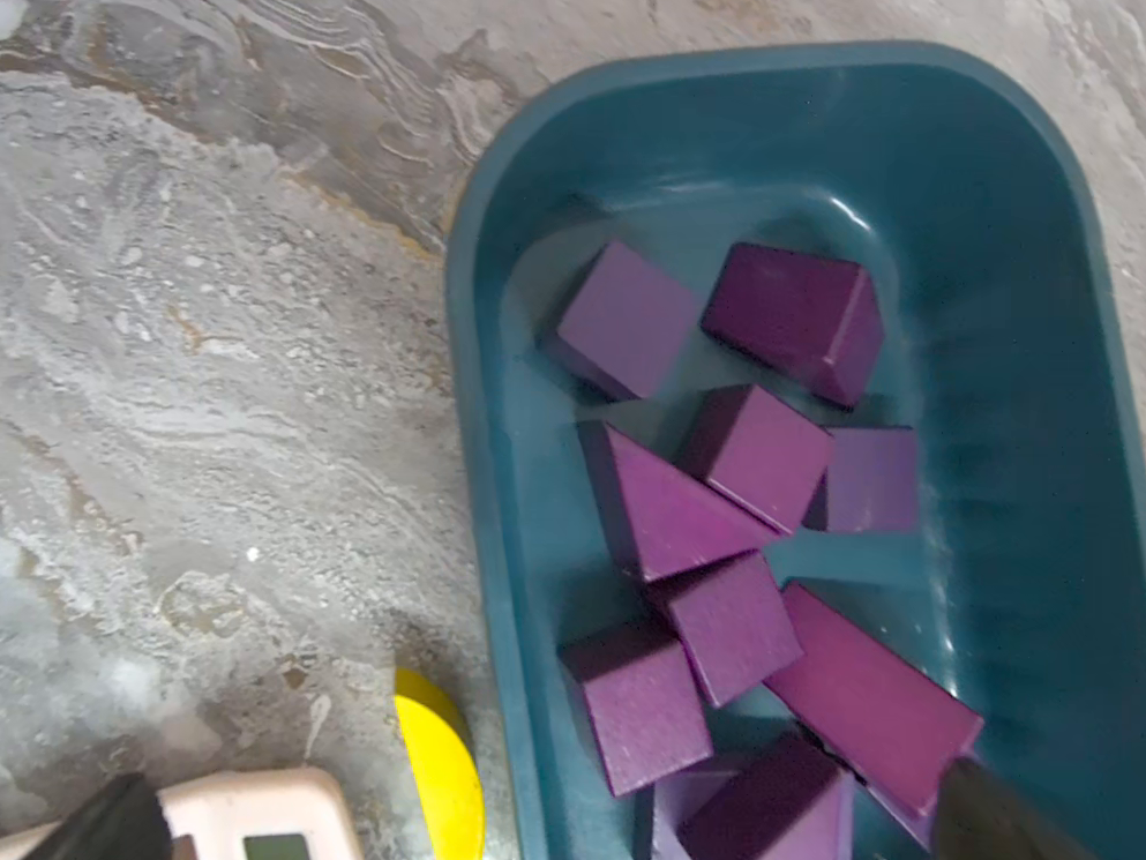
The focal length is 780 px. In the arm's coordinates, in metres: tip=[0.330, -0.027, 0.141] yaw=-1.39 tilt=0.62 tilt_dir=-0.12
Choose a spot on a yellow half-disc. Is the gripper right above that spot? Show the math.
Yellow half-disc: at (433, 727)
Spot straight below the gripper: (486, 668)
Error right in the picture ≈ -0.007 m
Error up in the picture ≈ -0.023 m
Picture right, in the arm's axes = (cos(yaw), sin(yaw)) = (cos(-1.39), sin(-1.39)) = (0.180, -0.984)
Picture up, in the arm's axes = (-sin(yaw), cos(yaw)) = (0.984, 0.180)
Move = error right * picture right + error up * picture up = -0.007 * (0.180, -0.984) + (-0.023) * (0.984, 0.180) = (-0.024, 0.003) m
Target = tip + move = (0.330, -0.027) + (-0.024, 0.003) = (0.306, -0.024) m
Distance to move = sqrt((-0.024)^2 + 0.003^2) = 0.024 m
Lined up (within 0.02 m)? 0.024 >= 0.02, so no
